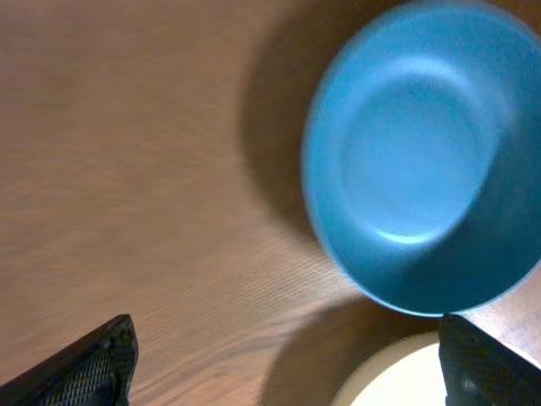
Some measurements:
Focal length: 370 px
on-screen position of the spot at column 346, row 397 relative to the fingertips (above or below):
below
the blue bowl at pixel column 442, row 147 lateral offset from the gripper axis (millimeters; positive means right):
+126
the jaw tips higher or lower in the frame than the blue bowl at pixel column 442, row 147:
lower
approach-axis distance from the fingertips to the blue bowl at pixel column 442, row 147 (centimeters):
21
